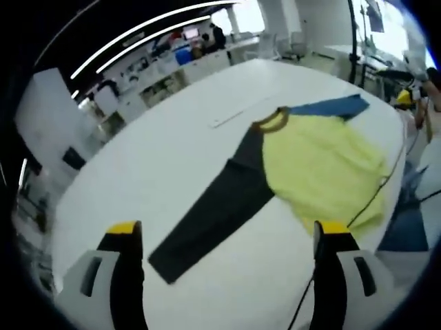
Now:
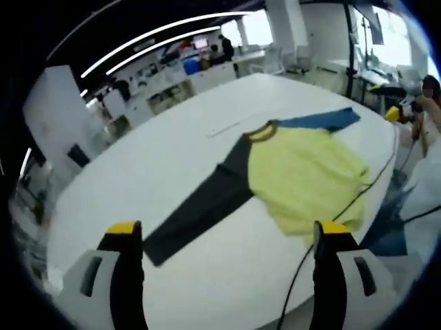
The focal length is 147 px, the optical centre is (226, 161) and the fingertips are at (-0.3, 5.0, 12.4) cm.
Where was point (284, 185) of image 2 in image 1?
[306, 181]
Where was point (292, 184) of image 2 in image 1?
[314, 179]
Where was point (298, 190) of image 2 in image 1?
[321, 186]
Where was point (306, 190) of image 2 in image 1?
[328, 185]
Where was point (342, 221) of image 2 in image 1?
[365, 218]
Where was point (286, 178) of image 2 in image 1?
[306, 172]
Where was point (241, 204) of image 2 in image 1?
[262, 205]
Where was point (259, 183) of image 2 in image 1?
[277, 180]
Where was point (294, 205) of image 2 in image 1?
[318, 203]
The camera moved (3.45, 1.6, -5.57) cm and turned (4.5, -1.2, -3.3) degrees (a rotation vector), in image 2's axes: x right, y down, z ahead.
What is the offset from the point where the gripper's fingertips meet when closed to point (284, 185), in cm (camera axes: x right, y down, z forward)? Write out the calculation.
Match in image 1: (306, 181)
Lens distortion: too large to triangulate
Estimated depth ≈ 31.9 cm
Right of the camera ≈ 13.6 cm
Down from the camera ≈ 5.7 cm
From the fingertips = (right, down, depth) - fingertips = (13.6, 5.7, 31.9) - (-0.3, 5.0, 12.4) = (13.9, 0.7, 19.5) cm
Between the fingers? no
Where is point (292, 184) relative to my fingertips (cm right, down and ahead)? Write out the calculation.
Match in image 1: (314, 179)
Lens distortion: too large to triangulate
Estimated depth ≈ 31.8 cm
Right of the camera ≈ 15.5 cm
Down from the camera ≈ 5.5 cm
From the fingertips = (right, down, depth) - fingertips = (15.5, 5.5, 31.8) - (-0.3, 5.0, 12.4) = (15.8, 0.5, 19.4) cm
Between the fingers? no
